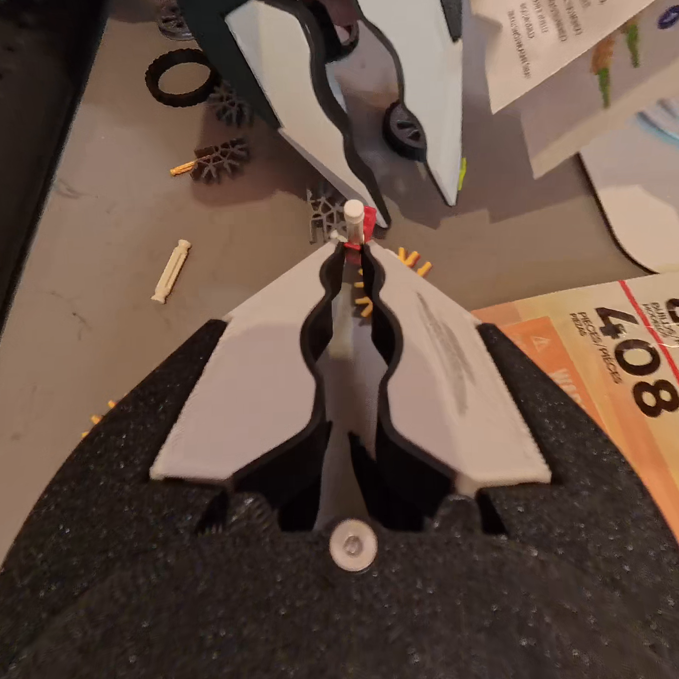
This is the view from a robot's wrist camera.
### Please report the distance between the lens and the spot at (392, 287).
~10.8 centimetres

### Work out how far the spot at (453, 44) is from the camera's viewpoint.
~12.3 centimetres

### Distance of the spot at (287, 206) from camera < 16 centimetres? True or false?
False

